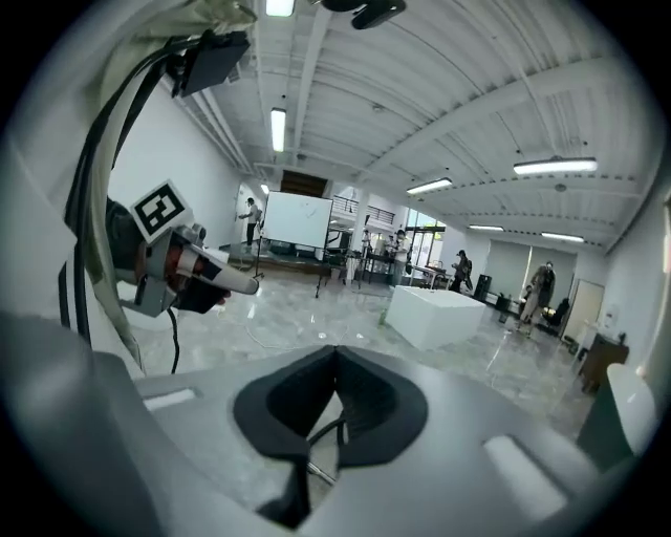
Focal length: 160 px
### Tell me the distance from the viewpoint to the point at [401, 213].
I'd estimate 539.8 cm.

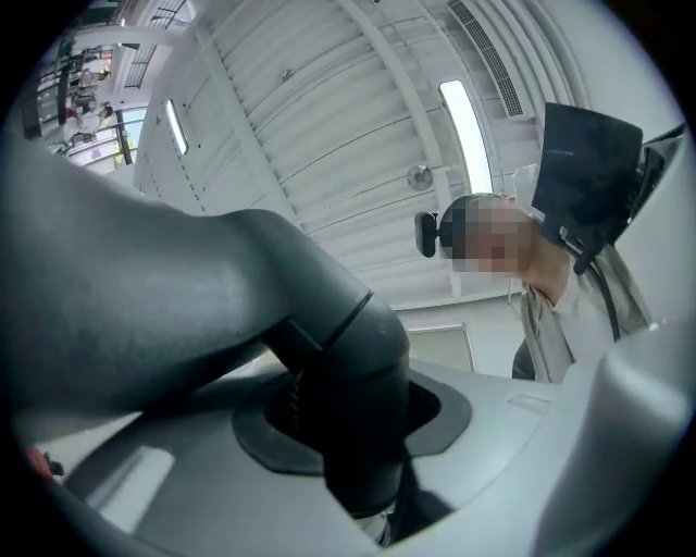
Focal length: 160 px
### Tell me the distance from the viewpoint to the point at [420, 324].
I'd estimate 205.9 cm.

